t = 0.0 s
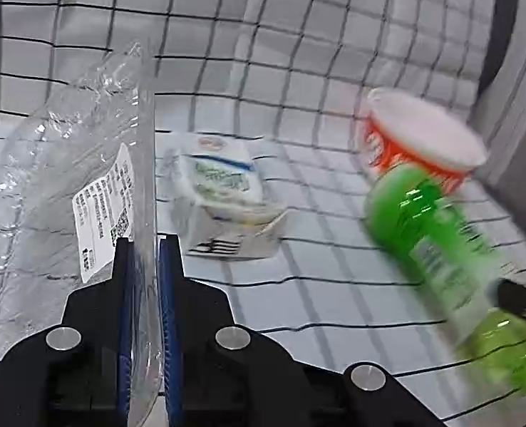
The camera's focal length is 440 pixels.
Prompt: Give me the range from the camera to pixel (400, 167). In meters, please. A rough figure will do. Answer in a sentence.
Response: The camera is 0.37 metres from pixel (400, 167).

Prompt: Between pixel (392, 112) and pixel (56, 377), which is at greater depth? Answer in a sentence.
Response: I think pixel (392, 112).

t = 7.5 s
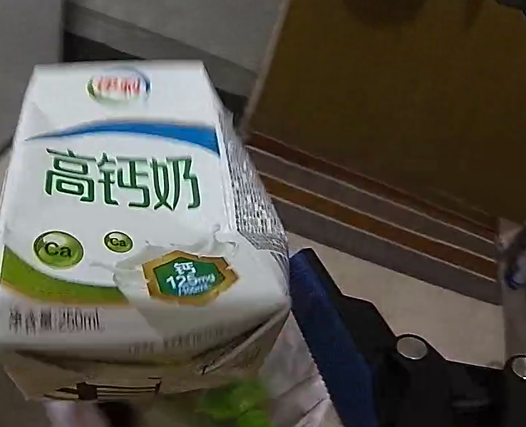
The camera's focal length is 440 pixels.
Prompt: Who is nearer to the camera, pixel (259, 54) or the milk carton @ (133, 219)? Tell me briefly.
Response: Going with the milk carton @ (133, 219).

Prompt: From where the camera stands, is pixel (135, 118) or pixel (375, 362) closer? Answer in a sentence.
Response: Pixel (375, 362) is closer to the camera.

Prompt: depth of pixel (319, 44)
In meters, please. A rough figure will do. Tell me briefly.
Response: Depth: 0.77 metres.

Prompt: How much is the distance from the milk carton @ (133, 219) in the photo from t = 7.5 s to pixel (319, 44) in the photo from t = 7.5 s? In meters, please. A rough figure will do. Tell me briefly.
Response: ~0.75 metres

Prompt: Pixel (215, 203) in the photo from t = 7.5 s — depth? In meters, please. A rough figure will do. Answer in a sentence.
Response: I'd estimate 0.11 metres.

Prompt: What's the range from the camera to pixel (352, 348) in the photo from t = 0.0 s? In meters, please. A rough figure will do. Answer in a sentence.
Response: That's 0.28 metres.

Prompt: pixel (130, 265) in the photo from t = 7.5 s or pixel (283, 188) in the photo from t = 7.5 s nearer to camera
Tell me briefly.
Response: Going with pixel (130, 265) in the photo from t = 7.5 s.

